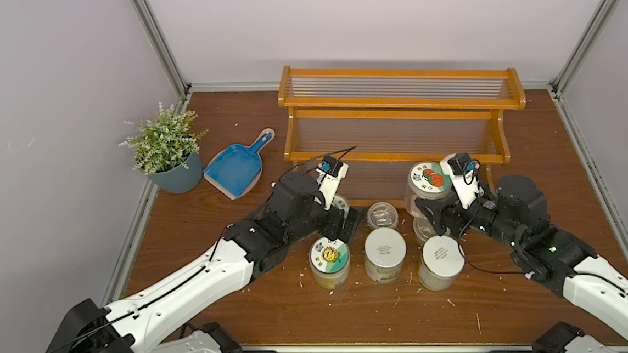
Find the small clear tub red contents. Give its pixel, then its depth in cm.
(381, 214), 89.4 cm
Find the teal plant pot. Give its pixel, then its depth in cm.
(182, 178), 91.5 cm
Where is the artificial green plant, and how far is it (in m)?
(164, 141), 0.890 m
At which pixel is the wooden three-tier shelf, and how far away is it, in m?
(360, 118), 0.959 m
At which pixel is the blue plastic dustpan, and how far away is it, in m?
(235, 169), 1.048 m
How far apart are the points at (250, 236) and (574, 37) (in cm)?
102.9
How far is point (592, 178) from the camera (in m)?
1.065
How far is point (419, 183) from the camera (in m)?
0.758
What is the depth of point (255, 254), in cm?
57.0
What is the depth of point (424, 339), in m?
0.786
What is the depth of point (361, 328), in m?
0.799
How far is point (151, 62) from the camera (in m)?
1.151
